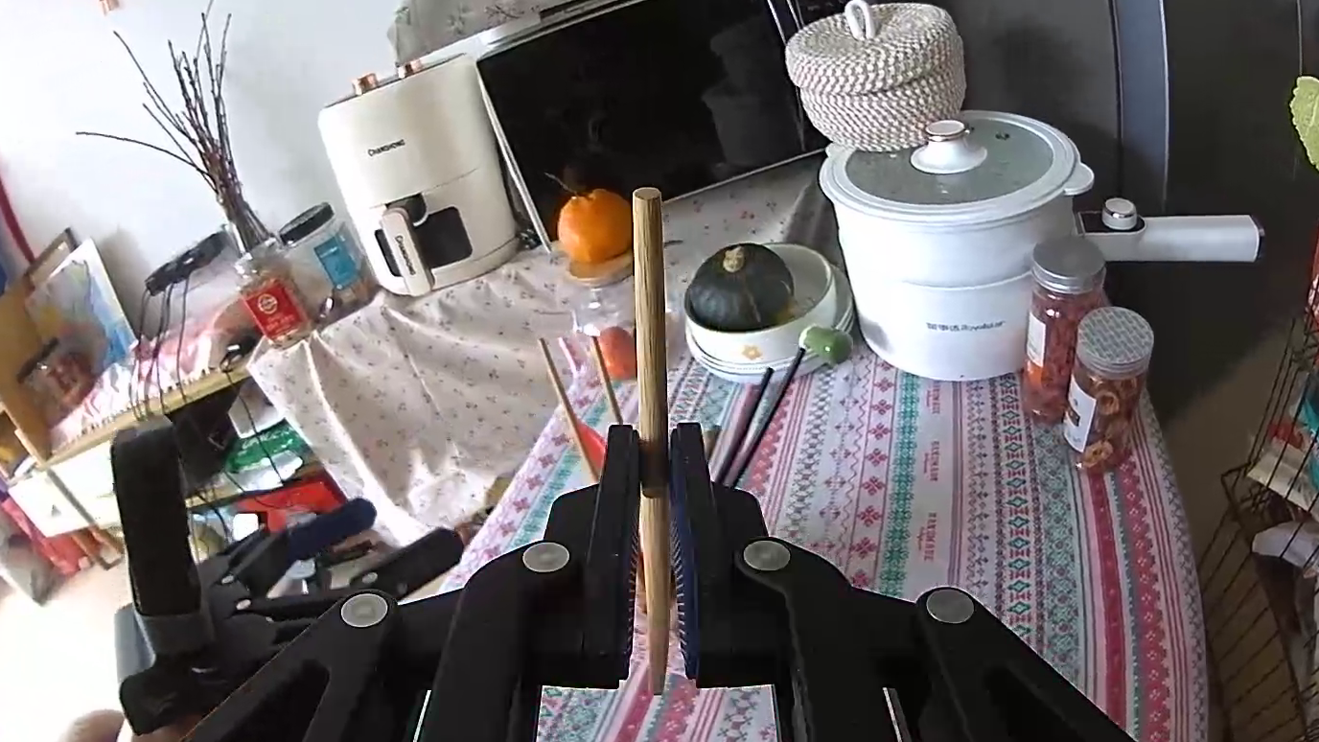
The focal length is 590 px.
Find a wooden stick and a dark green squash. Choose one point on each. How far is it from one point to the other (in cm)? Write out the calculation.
Wooden stick: pixel (603, 371), depth ≈ 62.7 cm
Dark green squash: pixel (741, 289), depth ≈ 54.1 cm
Offset across the image ≈ 16.1 cm
Depth offset = 62.7 - 54.1 = 8.6 cm
Distance = √(offset across the image² + depth offset²) = √(16.1² + 8.6²) = 18.3 cm
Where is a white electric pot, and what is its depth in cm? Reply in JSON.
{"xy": [943, 224], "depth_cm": 38.3}
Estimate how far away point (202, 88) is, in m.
0.782
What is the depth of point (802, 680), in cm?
5.3
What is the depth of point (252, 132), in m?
0.866
